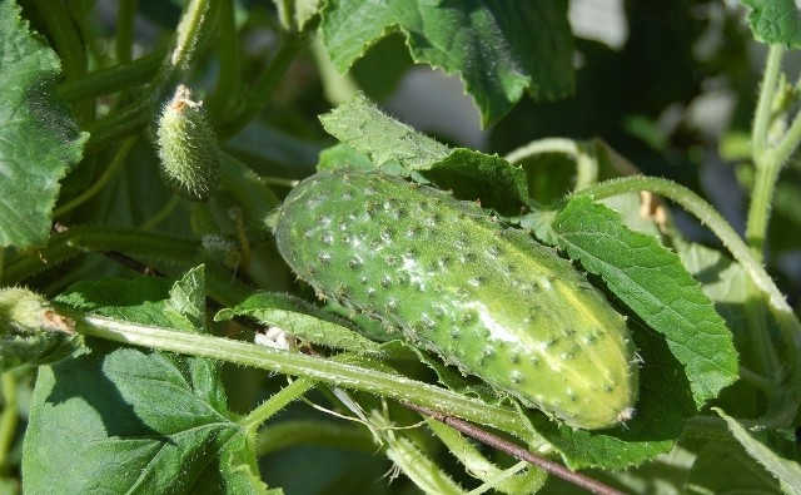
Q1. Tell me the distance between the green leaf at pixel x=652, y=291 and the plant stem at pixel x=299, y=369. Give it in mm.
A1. 96 mm.

